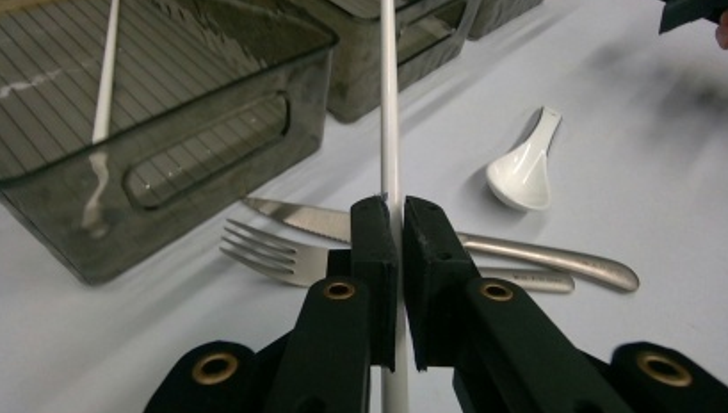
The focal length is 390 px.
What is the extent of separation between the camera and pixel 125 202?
15.7cm

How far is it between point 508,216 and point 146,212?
0.20 meters

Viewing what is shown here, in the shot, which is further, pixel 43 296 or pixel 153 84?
pixel 153 84

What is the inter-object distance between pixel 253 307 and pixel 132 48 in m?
0.22

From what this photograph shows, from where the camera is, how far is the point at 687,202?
0.28 m

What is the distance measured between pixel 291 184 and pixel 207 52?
0.14m

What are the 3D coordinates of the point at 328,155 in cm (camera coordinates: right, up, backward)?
(-2.3, 3.3, -25.2)

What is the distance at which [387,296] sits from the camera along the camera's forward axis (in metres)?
0.08

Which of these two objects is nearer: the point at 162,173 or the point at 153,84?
the point at 162,173

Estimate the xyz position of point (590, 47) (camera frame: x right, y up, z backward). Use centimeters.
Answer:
(22.6, 15.9, -38.5)

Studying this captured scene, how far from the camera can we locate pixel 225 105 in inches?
6.51

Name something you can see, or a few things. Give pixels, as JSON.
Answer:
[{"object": "white chopstick", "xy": [388, 107]}]

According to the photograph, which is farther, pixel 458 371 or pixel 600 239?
pixel 600 239

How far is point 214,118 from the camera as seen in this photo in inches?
6.51

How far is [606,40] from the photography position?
1.308ft

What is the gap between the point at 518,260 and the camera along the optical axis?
226 millimetres

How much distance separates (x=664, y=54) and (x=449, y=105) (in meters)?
0.28

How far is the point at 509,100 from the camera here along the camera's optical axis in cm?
31.6
